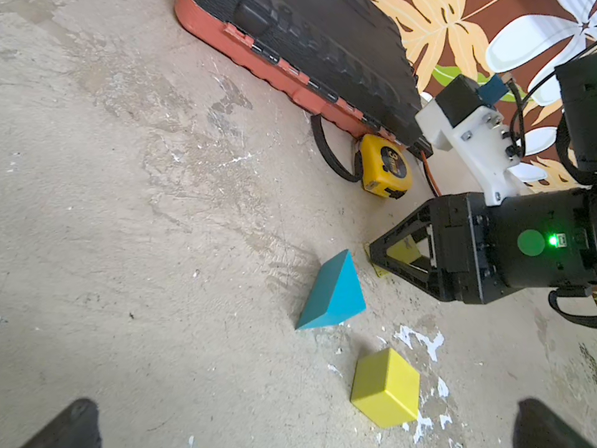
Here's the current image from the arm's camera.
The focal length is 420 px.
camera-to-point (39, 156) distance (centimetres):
21
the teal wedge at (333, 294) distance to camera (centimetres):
27
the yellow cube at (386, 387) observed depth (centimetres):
26
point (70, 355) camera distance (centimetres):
19
